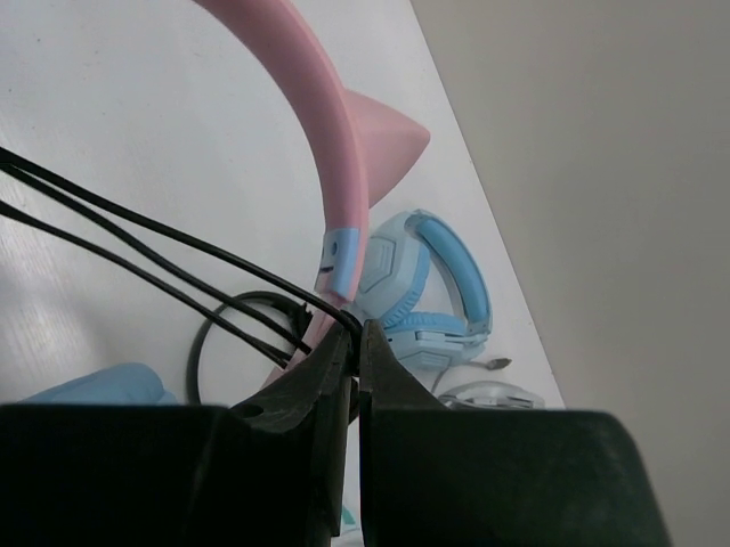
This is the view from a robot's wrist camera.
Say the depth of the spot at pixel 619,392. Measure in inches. 28 inches
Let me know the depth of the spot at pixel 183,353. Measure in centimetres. 39 centimetres
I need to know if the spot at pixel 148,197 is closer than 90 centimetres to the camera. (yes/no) Yes
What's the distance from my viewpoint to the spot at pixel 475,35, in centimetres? 69 centimetres
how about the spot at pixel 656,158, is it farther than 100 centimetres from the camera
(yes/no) No
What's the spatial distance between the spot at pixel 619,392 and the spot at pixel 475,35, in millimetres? 603 millimetres
